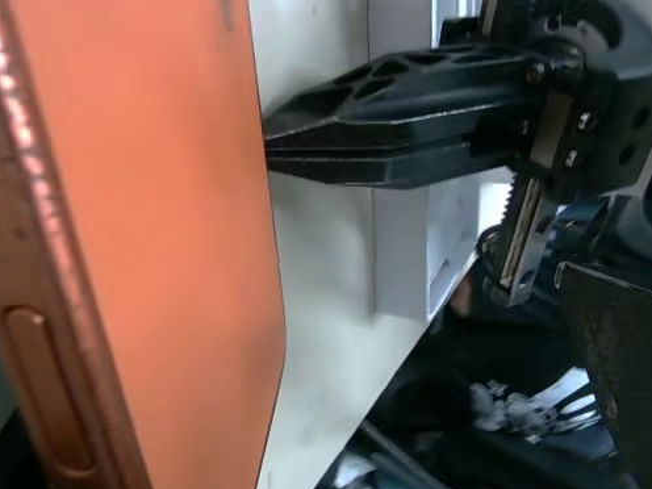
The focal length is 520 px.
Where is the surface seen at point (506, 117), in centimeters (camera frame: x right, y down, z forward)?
(4.7, -3.3, 13.4)

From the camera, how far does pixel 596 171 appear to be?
13.4 cm

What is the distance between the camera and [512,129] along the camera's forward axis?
13.8 cm

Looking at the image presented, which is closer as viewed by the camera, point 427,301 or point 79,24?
point 79,24

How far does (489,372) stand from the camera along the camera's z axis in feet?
3.106

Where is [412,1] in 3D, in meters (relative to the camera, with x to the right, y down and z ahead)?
(0.028, -0.081, 0.171)

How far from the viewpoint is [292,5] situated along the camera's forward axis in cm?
13.5

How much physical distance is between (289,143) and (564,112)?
0.071 meters

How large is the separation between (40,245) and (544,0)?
0.145 m

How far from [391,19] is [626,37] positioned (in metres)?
0.077

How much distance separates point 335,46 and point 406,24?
0.099 ft

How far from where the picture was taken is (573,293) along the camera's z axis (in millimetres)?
92

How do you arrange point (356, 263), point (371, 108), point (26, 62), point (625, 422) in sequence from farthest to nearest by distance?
point (356, 263) → point (371, 108) → point (625, 422) → point (26, 62)

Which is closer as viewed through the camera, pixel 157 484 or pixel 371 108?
pixel 157 484

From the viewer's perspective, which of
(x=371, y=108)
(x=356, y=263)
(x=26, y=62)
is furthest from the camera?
(x=356, y=263)

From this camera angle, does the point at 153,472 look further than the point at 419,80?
No

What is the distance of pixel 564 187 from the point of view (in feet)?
0.454

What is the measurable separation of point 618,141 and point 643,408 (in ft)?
0.262

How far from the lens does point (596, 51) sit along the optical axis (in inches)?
4.99

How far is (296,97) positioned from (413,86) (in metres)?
0.030

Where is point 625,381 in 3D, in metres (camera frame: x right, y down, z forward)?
(0.045, 0.021, 0.077)

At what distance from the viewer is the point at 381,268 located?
0.779 ft

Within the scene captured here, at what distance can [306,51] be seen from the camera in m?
0.146
